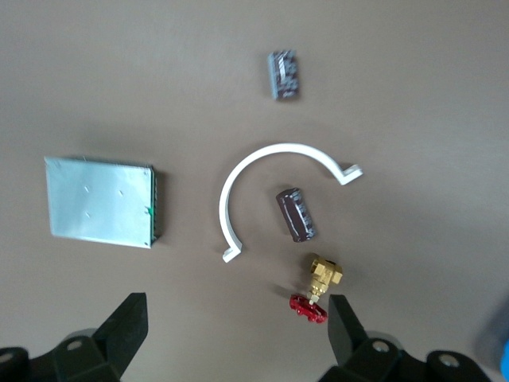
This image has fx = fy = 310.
camera-to-electrolytic capacitor at (290, 200) distance (centimeters) ... 36.4
physical length of the electrolytic capacitor at (290, 200) (centimeters) ... 6.5
the electrolytic capacitor at (290, 200) width (real) (centimeters) ... 2.8
